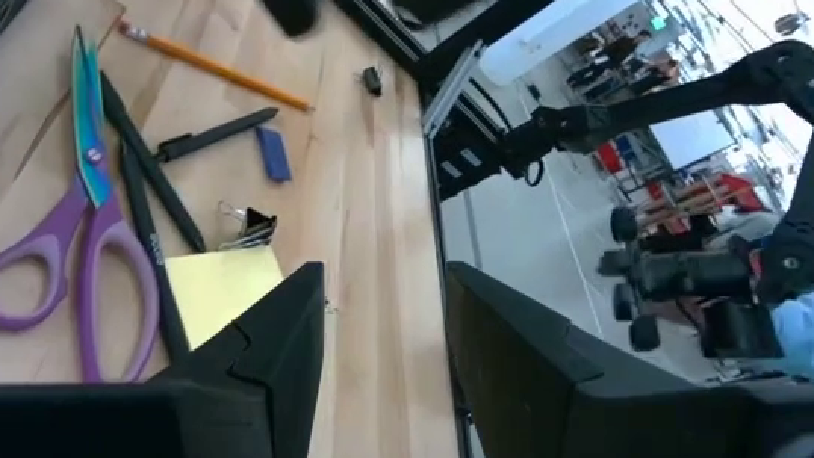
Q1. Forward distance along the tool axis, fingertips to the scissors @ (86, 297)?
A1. 0.105 m

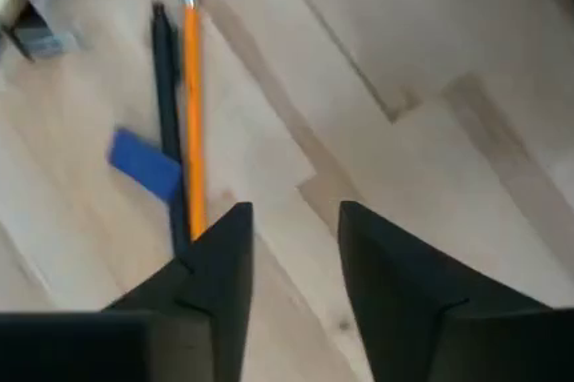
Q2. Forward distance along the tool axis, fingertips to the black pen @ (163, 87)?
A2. 0.127 m

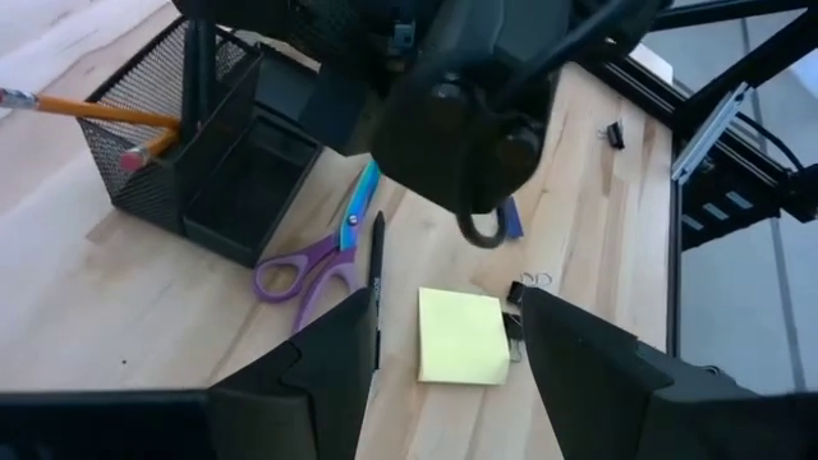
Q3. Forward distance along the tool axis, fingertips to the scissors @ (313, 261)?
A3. 0.201 m

